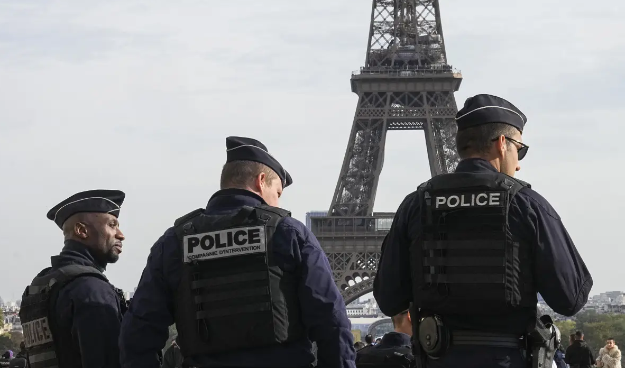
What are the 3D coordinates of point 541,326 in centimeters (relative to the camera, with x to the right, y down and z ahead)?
(118, 74, 563)

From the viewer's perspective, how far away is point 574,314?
19.3 ft

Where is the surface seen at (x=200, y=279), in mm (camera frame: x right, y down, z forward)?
(-614, 527, 5960)

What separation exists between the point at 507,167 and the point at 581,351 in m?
14.4

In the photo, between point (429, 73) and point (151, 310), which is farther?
point (429, 73)

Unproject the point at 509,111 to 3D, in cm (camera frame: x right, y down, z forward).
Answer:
(110, -40, 605)

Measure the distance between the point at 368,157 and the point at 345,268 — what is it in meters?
6.42

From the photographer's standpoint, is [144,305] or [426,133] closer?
[144,305]

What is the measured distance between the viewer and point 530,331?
559 centimetres

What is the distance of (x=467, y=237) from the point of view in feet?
18.9

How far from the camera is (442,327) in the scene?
5703mm

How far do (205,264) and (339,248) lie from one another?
50.3m

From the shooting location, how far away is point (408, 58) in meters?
58.7

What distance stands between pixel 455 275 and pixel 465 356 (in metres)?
0.42

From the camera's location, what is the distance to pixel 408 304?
6.15m

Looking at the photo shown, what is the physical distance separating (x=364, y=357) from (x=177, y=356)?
339 centimetres

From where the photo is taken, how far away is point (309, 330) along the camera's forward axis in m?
5.76

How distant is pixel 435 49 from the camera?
5885 centimetres

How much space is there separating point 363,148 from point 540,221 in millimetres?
52089

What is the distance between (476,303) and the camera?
18.5 ft
